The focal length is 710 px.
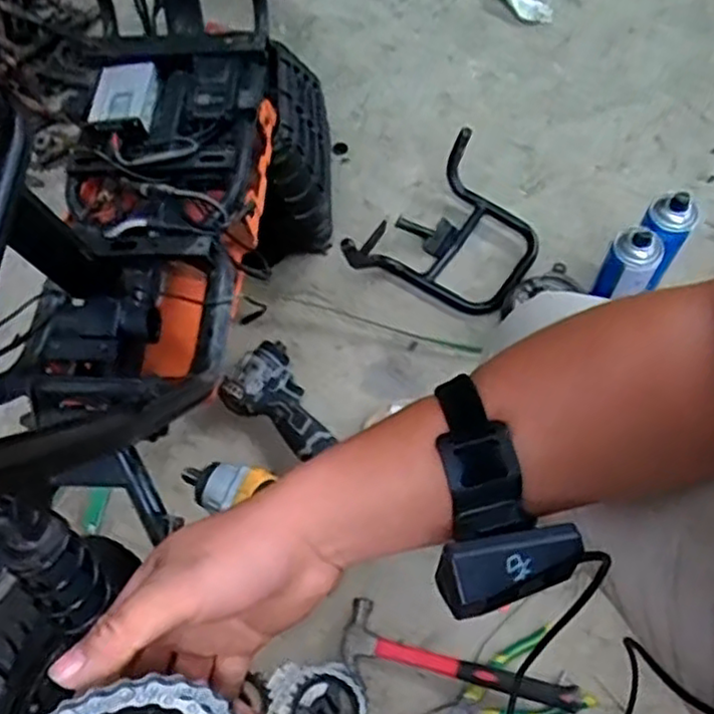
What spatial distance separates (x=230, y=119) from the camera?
0.802m

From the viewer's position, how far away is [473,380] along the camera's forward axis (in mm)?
369

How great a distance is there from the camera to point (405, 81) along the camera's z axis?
1076 mm

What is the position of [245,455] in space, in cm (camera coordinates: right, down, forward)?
(-14.8, 13.2, 94.1)

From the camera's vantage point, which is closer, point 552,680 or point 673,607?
point 673,607

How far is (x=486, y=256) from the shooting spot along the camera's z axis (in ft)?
3.340

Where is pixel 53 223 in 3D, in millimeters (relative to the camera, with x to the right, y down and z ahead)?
(-239, -104, 578)

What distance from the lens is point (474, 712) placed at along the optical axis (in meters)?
0.777

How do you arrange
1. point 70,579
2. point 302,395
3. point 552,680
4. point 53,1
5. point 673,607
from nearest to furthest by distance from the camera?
1. point 673,607
2. point 70,579
3. point 552,680
4. point 302,395
5. point 53,1

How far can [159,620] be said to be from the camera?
0.304 m

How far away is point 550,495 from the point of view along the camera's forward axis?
35.6cm

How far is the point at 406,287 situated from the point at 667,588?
0.648m

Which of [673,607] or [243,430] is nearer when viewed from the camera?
[673,607]

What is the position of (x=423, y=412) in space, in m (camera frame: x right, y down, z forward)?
(0.034, 0.029, 0.365)

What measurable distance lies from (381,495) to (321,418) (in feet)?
1.984

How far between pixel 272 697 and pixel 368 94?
0.824m

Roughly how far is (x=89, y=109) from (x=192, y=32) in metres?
0.146

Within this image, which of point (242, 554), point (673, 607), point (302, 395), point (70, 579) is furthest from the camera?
point (302, 395)

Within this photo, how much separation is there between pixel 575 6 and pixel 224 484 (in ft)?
2.753

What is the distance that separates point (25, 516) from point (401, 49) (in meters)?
0.902

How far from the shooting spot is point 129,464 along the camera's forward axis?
2.199 ft

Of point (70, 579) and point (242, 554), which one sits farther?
point (70, 579)

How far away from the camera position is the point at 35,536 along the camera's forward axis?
41.9 centimetres
